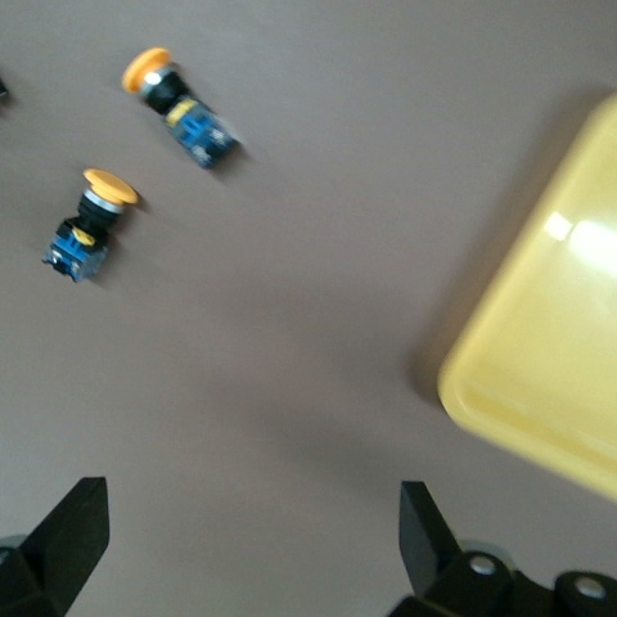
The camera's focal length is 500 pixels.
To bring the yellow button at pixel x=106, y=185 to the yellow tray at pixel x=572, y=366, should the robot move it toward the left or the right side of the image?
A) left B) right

B

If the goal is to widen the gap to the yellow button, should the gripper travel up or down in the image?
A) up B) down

B

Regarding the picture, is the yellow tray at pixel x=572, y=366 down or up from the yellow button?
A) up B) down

B

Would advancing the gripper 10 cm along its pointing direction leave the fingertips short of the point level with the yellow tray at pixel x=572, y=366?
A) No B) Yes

B

